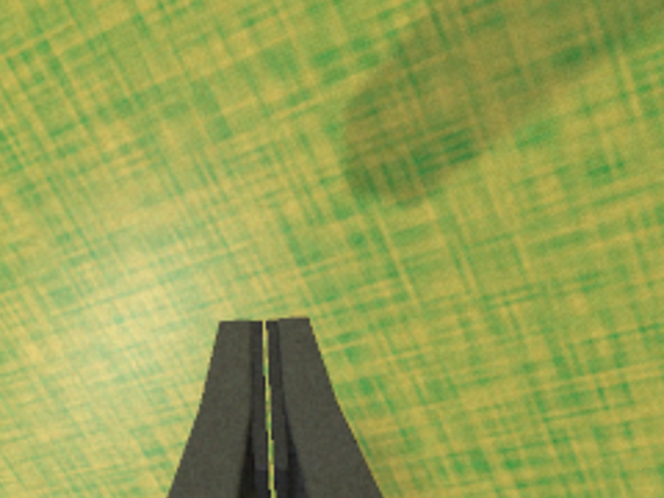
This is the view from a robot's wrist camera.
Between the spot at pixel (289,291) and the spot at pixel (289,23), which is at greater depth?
The spot at pixel (289,291).
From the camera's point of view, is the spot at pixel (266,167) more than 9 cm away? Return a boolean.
True
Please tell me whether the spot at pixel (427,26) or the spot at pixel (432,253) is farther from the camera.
The spot at pixel (432,253).
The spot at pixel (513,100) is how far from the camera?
About 12.6 cm.
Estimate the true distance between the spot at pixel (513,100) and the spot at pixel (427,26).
About 2.3 cm.
